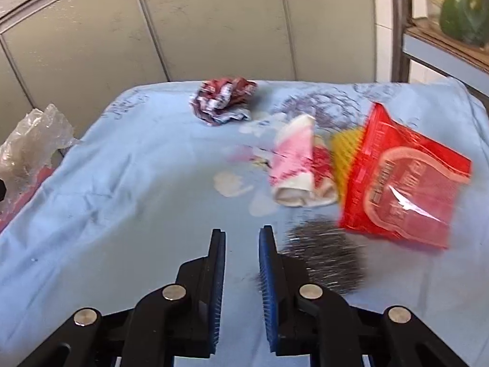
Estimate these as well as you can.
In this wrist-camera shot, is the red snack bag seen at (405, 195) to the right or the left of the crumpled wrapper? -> right
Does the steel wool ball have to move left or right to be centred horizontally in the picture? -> left
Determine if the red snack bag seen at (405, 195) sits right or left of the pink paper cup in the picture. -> right
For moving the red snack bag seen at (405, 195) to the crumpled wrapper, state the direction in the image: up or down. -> up
